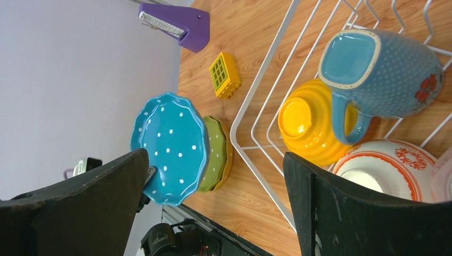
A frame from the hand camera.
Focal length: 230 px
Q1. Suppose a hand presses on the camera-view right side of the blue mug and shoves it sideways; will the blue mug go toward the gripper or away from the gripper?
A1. toward the gripper

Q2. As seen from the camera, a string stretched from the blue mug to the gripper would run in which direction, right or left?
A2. left

